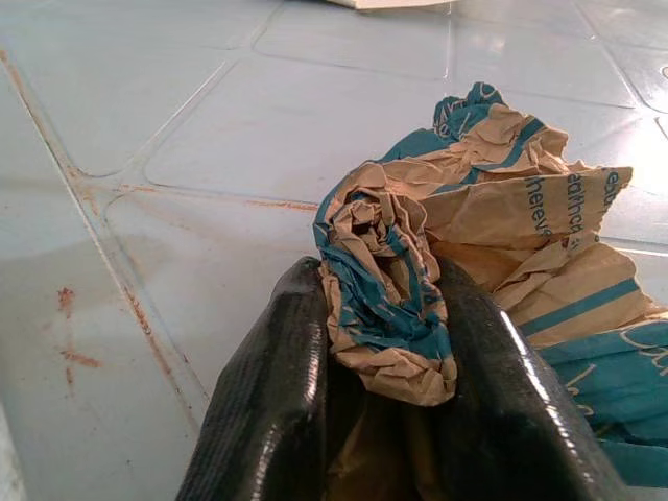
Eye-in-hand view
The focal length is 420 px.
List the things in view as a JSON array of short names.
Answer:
["crumpled brown and teal paper", "black gripper fingers", "pale tiles", "pale object at the top edge"]
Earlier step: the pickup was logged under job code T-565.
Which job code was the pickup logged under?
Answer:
The pickup was logged under job code T-565.
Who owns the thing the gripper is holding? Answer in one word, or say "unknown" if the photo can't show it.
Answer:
Unknown
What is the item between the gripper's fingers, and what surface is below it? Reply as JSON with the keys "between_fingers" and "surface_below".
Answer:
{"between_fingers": "crumpled paper", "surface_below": "tiled surface"}
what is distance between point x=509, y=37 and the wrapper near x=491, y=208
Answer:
23.1 centimeters.
